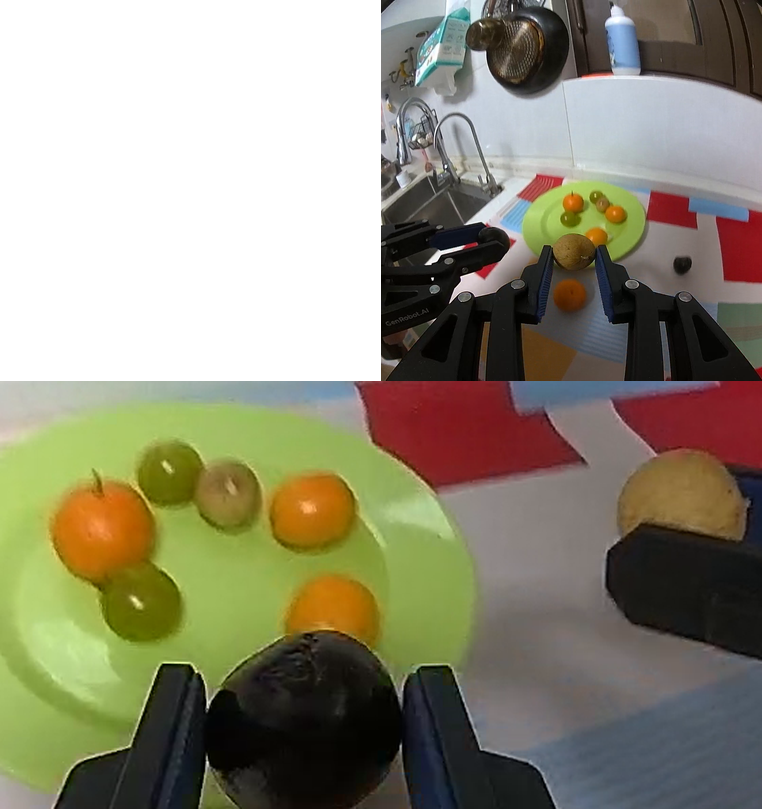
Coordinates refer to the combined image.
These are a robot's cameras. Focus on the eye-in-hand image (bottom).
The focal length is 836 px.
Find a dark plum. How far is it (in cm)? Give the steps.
Pixel: (303, 745)
Endpoints: (220, 786), (389, 673)
Size in the image = √((389 − 220)² + (786 − 673)²) = 203 px
True size ≈ 3.0 cm
Distance from the camera = focal length × true size / size in the image = 836 × 3.0 / 203 = 12.4 cm
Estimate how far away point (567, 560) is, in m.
0.356
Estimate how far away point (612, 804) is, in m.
0.255
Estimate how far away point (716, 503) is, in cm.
14.1
